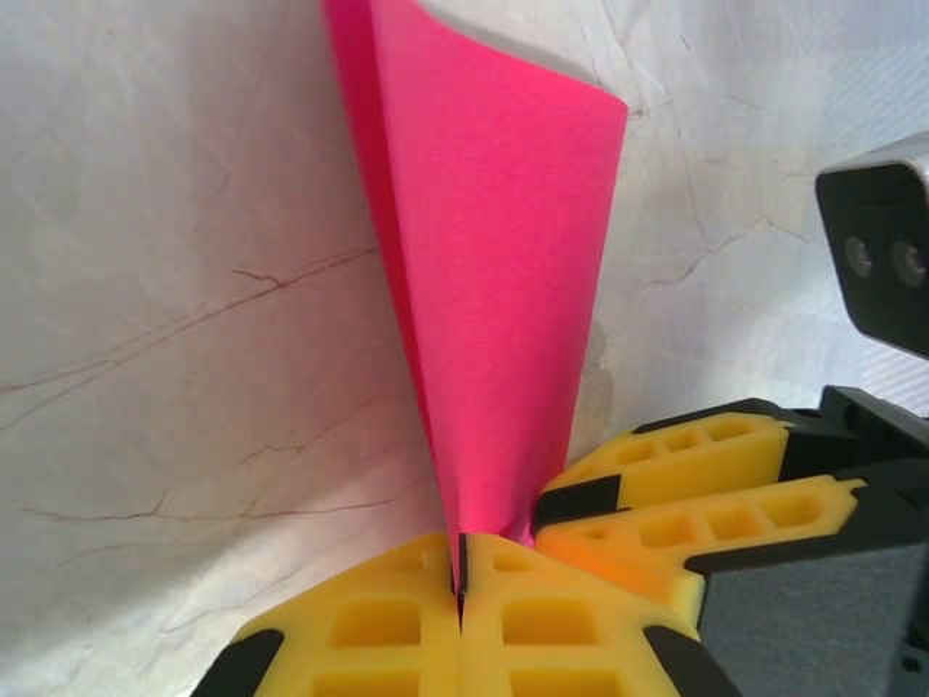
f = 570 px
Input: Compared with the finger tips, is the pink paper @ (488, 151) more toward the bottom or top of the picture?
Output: top
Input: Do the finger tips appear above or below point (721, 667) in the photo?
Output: above
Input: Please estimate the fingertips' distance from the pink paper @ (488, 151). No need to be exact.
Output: 7 centimetres
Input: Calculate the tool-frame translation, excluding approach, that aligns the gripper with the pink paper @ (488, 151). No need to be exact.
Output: 1 centimetre to the right, 6 centimetres up
